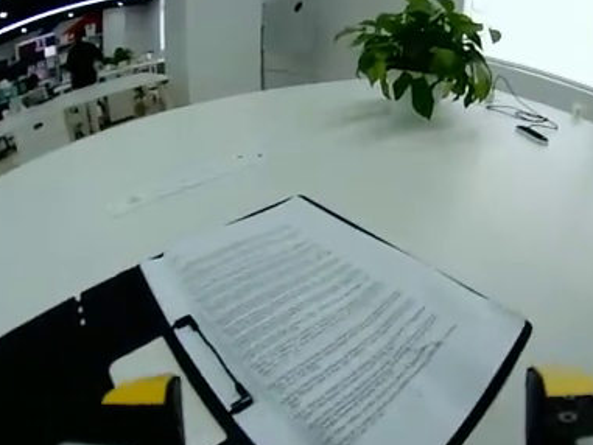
**How far does point 505,280 lie from the point of view of this shot? No need to be exact.**
Approx. 27 centimeters

**Tell which is farther away: point 271,122 or point 519,414.**
Point 271,122

**point 218,24 vs point 139,59, which is further away**
Point 139,59

**Camera distance of point 402,167? No need to be exact.**
Approx. 51 centimeters

**What depth would a depth sensor at the camera report for point 151,109? No need to be exact.**
Approx. 427 centimeters

**Measure the straight-line distance from point 402,167 to point 519,414. No need to be exact.**
Approx. 42 centimeters

